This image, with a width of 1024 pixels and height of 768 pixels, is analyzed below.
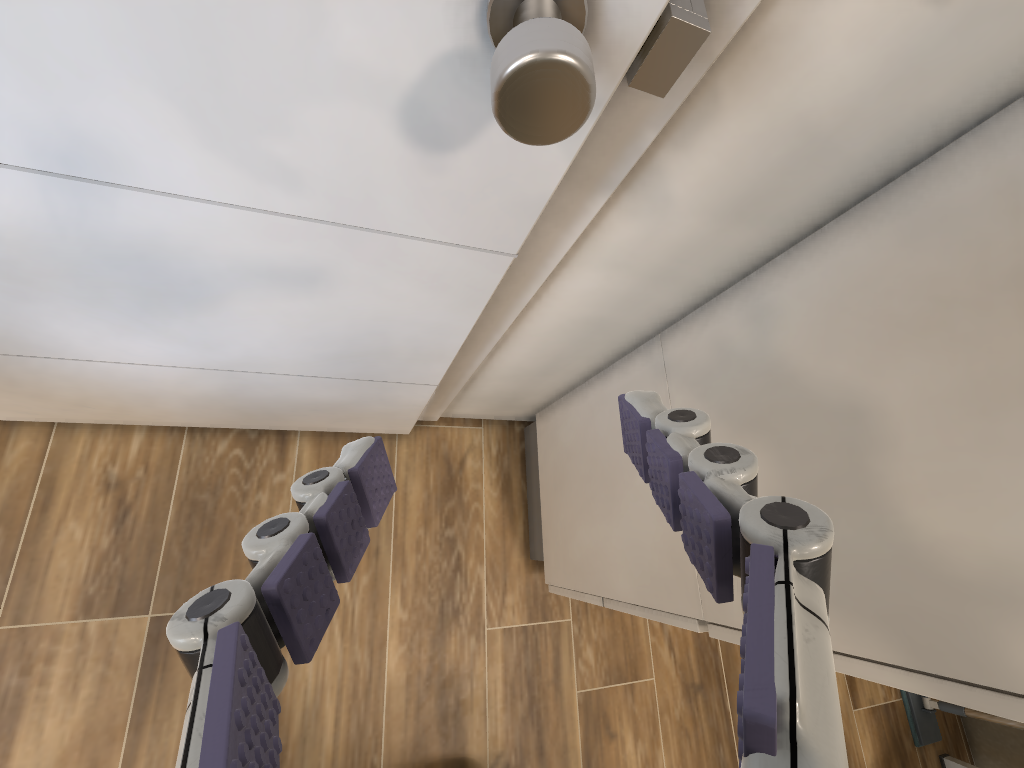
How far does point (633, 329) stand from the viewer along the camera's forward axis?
0.71m

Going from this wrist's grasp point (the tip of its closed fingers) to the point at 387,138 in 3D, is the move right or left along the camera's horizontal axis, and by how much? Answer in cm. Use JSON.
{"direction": "left", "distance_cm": 7.8}

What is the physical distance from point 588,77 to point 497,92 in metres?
0.04

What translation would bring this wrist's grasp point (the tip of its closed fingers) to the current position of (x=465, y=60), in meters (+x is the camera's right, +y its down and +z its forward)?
(-0.023, -0.203, 0.096)

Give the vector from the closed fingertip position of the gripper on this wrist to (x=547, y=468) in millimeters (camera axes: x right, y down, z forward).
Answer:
(90, 183, 946)

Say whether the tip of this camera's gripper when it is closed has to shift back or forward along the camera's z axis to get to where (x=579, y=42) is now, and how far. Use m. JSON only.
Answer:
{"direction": "forward", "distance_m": 0.041}

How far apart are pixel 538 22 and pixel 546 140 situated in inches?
1.82

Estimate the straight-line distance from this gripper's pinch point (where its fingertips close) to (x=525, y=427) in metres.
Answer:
1.11

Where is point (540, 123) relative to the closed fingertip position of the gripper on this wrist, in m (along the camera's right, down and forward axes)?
(0.016, -0.149, 0.063)

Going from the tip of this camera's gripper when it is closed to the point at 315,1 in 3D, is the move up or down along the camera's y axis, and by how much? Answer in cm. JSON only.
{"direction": "up", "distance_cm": 21.0}

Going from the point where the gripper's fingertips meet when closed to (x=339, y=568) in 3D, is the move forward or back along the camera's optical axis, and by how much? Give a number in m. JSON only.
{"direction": "back", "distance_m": 0.029}

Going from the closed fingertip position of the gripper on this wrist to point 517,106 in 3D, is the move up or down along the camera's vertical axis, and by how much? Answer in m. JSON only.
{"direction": "up", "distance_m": 0.151}

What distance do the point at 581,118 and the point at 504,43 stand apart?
46mm

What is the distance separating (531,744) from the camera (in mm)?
1026

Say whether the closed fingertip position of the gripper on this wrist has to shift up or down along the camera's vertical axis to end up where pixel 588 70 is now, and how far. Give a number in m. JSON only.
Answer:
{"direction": "up", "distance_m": 0.159}

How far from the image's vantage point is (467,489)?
1159 mm

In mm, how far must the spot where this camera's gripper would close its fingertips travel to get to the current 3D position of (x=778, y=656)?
97

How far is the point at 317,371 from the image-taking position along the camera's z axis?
0.69 metres

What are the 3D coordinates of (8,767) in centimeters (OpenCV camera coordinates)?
(-85.5, 65.1, 75.4)

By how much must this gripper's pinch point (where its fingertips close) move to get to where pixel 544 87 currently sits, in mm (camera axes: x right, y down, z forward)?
(17, -155, 46)
